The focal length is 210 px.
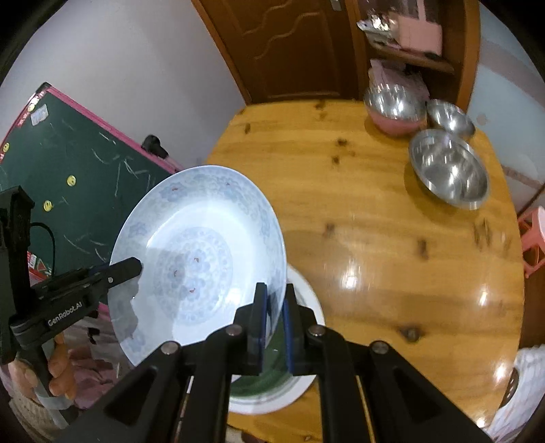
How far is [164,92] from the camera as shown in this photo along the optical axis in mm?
738

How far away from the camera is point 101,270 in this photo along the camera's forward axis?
0.447ft

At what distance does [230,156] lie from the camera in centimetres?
40.8

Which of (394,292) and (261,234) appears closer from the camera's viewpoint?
(261,234)

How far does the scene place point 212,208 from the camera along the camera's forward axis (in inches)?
6.50

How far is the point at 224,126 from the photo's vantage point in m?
1.235

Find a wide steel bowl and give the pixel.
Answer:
(448,168)

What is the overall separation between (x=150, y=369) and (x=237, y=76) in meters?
1.630

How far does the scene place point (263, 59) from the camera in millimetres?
1003

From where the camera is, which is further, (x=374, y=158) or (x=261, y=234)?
(x=374, y=158)

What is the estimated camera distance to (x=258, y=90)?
4.141 ft

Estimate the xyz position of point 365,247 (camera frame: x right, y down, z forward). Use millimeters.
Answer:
(121, 17, 254)

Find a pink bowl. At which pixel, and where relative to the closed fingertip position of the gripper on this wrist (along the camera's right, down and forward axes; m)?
(395,107), offset (0.232, -0.280, 0.163)

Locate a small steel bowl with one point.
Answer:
(449, 117)

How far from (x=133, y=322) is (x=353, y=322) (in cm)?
23.6

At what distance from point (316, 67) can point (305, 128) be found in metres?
1.043

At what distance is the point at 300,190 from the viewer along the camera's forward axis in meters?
0.321

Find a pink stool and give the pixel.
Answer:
(533, 238)

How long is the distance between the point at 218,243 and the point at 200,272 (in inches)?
1.09

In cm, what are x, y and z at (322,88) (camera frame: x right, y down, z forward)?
(33.1, -98.0, 111.6)

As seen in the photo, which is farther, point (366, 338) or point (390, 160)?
point (390, 160)
